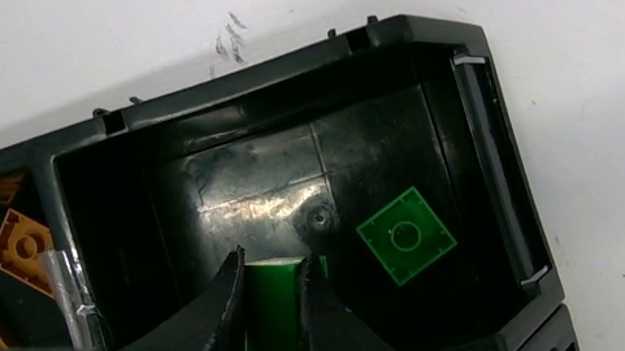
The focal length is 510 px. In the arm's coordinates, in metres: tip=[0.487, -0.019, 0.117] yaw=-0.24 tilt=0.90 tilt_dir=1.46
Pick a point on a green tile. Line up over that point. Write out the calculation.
Green tile: at (406, 235)
Going straight down, the gripper lands at: (319, 238)
Error right in the image: about 0.040 m
Error up in the image: about 0.004 m
Image right, in the arm's axes = (cos(yaw), sin(yaw)) = (cos(-0.24), sin(-0.24)) = (0.971, -0.238)
Image up, in the arm's axes = (-sin(yaw), cos(yaw)) = (0.238, 0.971)
Move = error right * image right + error up * image up = 0.040 * (0.971, -0.238) + 0.004 * (0.238, 0.971) = (0.040, -0.006) m
Target = tip + move = (0.487, -0.019) + (0.040, -0.006) = (0.527, -0.025) m
Distance to move = sqrt(0.040^2 + (-0.006)^2) = 0.040 m
Lined up already (within 0.02 m)? 0.040 >= 0.02, so no
